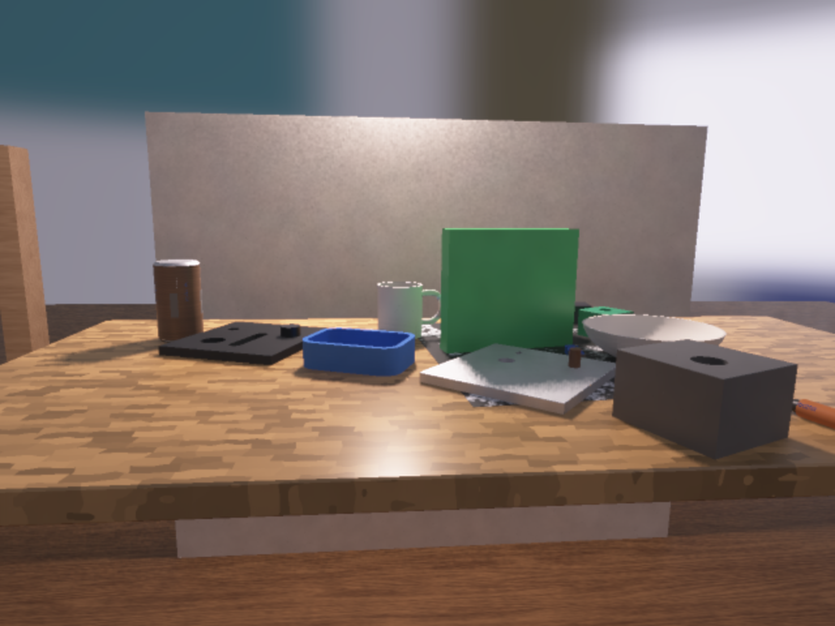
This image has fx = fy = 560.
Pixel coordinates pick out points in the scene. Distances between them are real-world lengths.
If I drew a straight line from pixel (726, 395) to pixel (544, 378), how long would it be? 21.4 cm
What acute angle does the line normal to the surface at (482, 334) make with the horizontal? 0°
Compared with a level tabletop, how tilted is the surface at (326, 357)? 90°
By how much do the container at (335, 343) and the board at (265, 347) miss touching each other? 3.7 cm
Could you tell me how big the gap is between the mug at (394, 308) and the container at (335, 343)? 9.2 cm
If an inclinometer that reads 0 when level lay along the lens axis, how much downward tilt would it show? 10°
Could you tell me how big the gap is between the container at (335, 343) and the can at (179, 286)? 21.8 cm
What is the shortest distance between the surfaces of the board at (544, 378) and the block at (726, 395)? 4.0 cm
